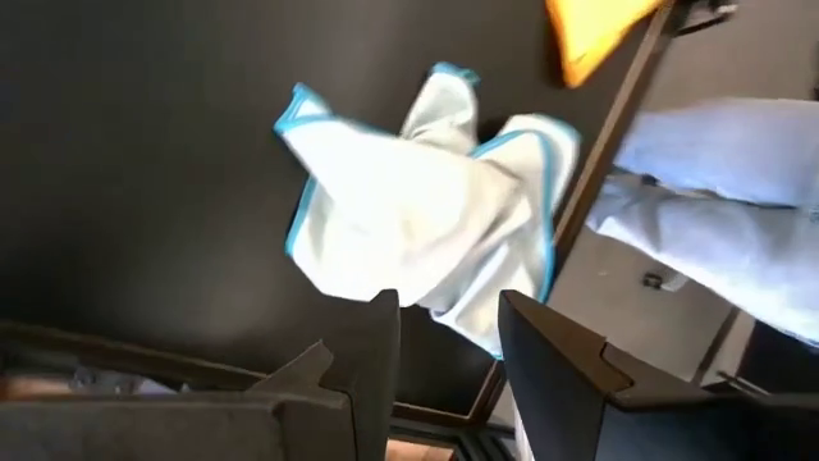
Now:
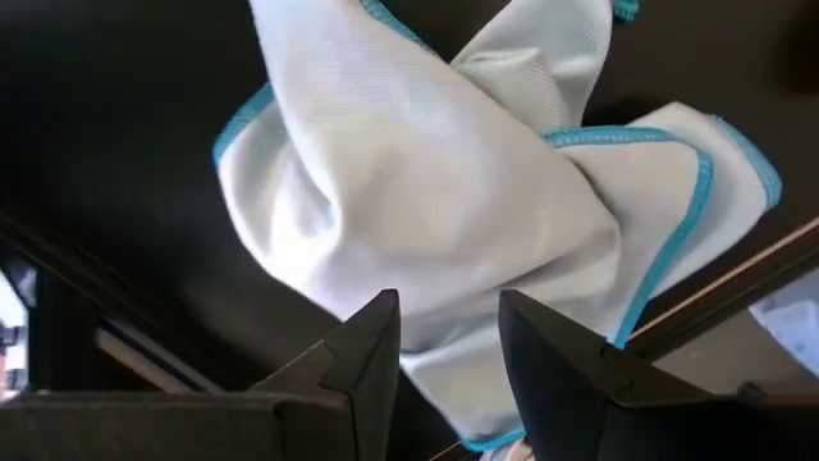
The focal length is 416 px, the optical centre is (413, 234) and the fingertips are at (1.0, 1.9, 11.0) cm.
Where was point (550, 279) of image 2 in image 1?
[502, 225]
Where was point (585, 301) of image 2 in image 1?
[522, 229]
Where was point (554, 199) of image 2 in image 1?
[487, 184]
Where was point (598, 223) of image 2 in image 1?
[510, 186]
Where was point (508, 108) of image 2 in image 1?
[447, 150]
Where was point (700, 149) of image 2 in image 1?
[536, 131]
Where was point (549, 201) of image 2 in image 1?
[486, 186]
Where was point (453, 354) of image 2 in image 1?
[470, 299]
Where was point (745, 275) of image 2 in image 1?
[585, 184]
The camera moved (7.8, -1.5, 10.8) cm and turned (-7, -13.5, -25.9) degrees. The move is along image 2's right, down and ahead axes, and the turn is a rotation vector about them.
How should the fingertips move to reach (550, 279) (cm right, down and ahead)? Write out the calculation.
Match in image 1: (502, 225)
Lens distortion: small
Corrected for the turn = (502, 225) rotated by (7, 13.5, 25.9) degrees = (616, 239)
Parallax in x = 616 - 550 = 66 px
Pixels from centre = 616 - 413 = 203 px
Depth = (focal length * move right - pixels from centre * move ahead) / parallax = (416 * 7.8 - 203 * 10.8) / 66 = (3244.8 - 2192.4) / 66 = 1052.4 / 66 = 15.9 cm
Right of the camera = (x - centre x) * depth / focal length = (550 - 413) * 15.9 / 416 = 5.2 cm
Down from the camera = (y - centre y) * depth / focal length = (279 - 234) * 15.9 / 416 = 1.7 cm
Offset = (right, down, depth) - fingertips = (5.2, 1.7, 15.9) - (1.0, 1.9, 11.0) = (4.2, -0.2, 4.9) cm
Would the fingertips close on that exact spot? no
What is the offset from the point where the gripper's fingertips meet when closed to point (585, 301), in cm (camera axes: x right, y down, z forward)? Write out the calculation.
Match in image 1: (522, 229)
Lens distortion: small
Corrected for the turn = (522, 229) rotated by (7, 13.5, 25.9) degrees = (635, 253)
Parallax in x = 635 - 585 = 50 px
Pixels from centre = 635 - 413 = 222 px
Depth = (focal length * move right - pixels from centre * move ahead) / parallax = (416 * 7.8 - 222 * 10.8) / 50 = (3244.8 - 2397.6) / 50 = 847.2 / 50 = 16.9 cm
Right of the camera = (x - centre x) * depth / focal length = (585 - 413) * 16.9 / 416 = 7.0 cm
Down from the camera = (y - centre y) * depth / focal length = (301 - 234) * 16.9 / 416 = 2.7 cm
Offset = (right, down, depth) - fingertips = (7.0, 2.7, 16.9) - (1.0, 1.9, 11.0) = (6.0, 0.8, 5.9) cm
Would the fingertips close on that exact spot? no
